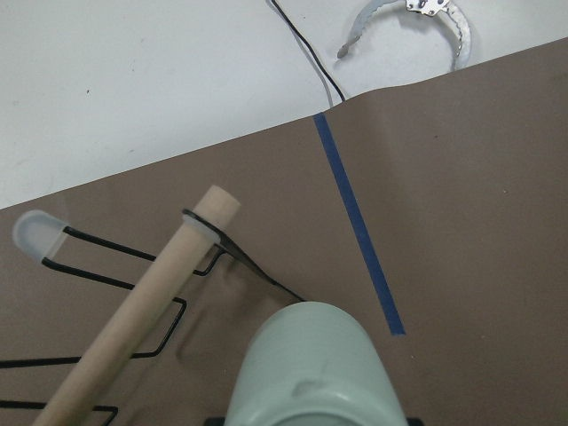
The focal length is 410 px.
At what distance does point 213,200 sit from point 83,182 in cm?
38.5

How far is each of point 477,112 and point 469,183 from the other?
0.07m

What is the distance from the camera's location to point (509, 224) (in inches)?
12.82

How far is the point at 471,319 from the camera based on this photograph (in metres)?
0.31

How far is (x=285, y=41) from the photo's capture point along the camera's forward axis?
51.2 cm

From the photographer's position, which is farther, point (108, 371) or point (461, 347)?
point (461, 347)

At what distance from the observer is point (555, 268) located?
0.31 m

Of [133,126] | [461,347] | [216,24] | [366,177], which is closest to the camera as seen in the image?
[461,347]

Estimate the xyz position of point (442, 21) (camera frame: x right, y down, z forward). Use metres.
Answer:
(0.192, -0.236, 0.501)

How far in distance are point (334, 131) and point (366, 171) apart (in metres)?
0.04

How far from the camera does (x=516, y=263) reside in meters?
0.32

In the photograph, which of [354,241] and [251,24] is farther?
[251,24]

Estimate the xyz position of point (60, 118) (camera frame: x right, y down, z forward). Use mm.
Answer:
(-274, -119, 504)

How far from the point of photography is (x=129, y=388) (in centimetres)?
30.9

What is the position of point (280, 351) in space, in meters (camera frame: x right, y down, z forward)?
(-0.001, 0.044, 0.134)

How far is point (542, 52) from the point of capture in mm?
365

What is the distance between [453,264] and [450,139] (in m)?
0.11

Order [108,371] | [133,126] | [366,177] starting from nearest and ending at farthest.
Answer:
[108,371] < [366,177] < [133,126]

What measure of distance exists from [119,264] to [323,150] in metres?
0.19

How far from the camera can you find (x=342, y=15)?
0.52 m

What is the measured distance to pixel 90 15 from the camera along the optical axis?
54.5 cm

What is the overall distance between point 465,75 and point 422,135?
7.0 cm

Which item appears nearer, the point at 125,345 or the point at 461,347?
the point at 125,345
